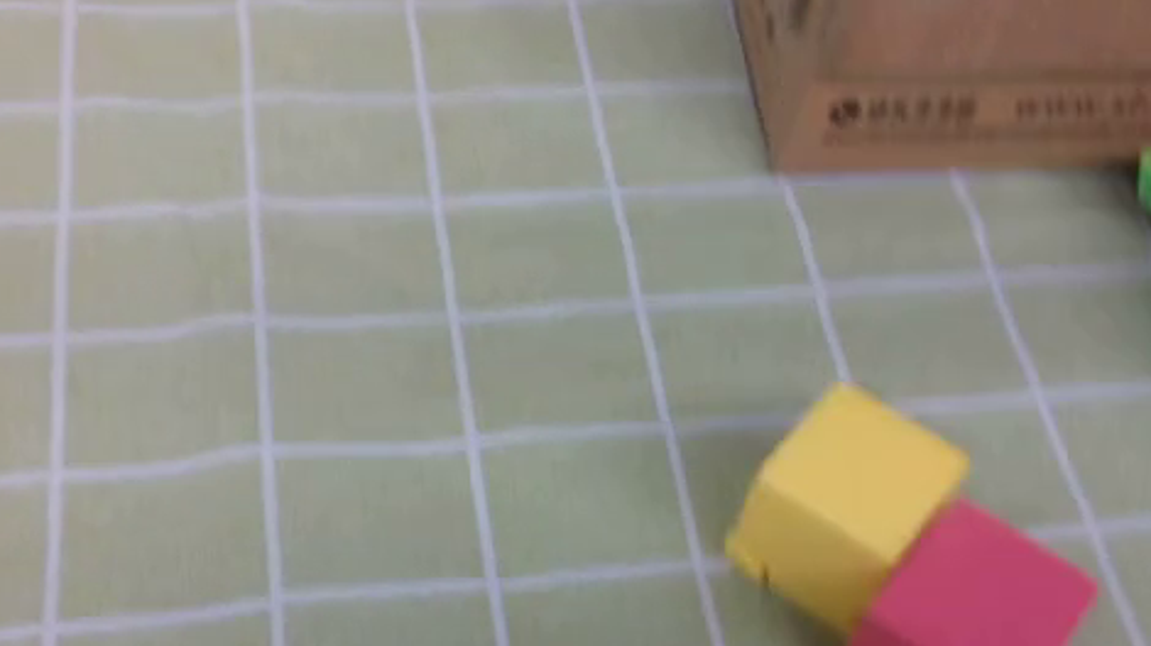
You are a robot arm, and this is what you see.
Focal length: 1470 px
> Depth to the yellow cube, please.
0.316 m
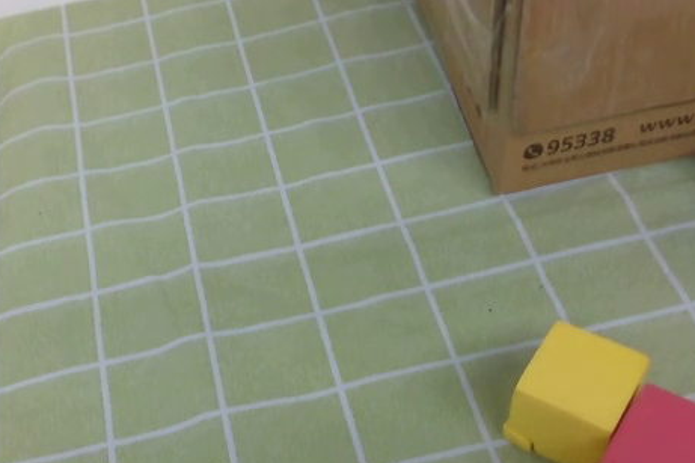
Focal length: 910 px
> Depth to the yellow cube, please.
0.319 m
